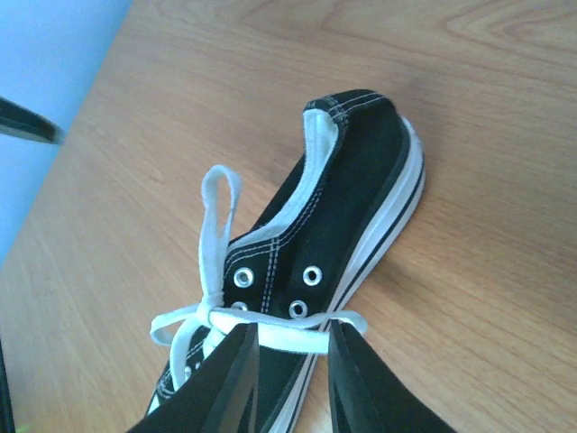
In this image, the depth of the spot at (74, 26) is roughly 21.1 inches.
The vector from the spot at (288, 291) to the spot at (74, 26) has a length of 23.3 inches.
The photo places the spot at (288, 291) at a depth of 6.6 inches.
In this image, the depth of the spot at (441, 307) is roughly 6.2 inches.
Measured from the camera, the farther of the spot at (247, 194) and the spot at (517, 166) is the spot at (247, 194).
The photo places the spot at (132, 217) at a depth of 13.8 inches.
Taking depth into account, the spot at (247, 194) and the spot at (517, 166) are 6.5 inches apart.
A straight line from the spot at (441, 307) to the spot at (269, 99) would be 7.5 inches long.
